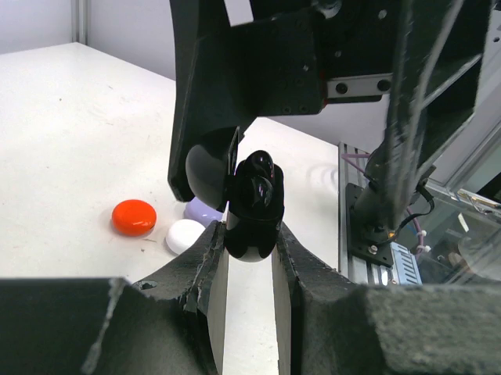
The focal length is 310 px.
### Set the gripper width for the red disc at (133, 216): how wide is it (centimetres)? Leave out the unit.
4.7

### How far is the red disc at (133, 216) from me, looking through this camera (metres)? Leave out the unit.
0.347

